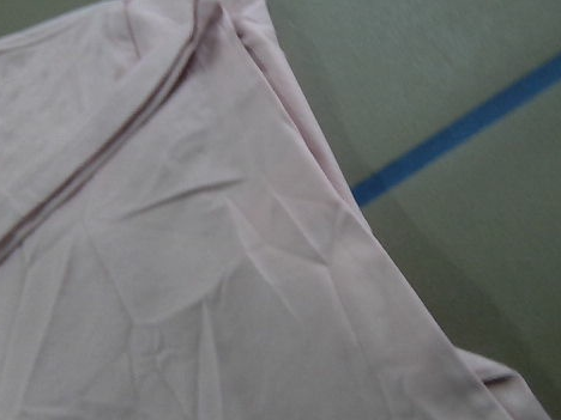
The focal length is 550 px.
Q: Which of these is closer to the viewer: the spot at pixel column 489, row 321 or the spot at pixel column 221, row 233?
(A) the spot at pixel column 489, row 321 (B) the spot at pixel column 221, row 233
A: (A) the spot at pixel column 489, row 321
Q: Guess how far the spot at pixel column 23, row 101 is from the lens.
(A) 190 mm (B) 306 mm
A: (B) 306 mm
Q: how much behind the spot at pixel column 506, row 269 is the spot at pixel column 58, row 24
(A) 103 mm (B) 145 mm (C) 51 mm (D) 72 mm
A: (A) 103 mm
Q: Depth to the spot at pixel column 86, row 117, please.
(A) 289 mm (B) 136 mm (C) 64 mm
A: (A) 289 mm
Q: Estimate the true distance between the spot at pixel column 23, row 101 and the spot at pixel column 58, row 24.
(A) 24 mm (B) 89 mm (C) 13 mm (D) 46 mm
A: (D) 46 mm
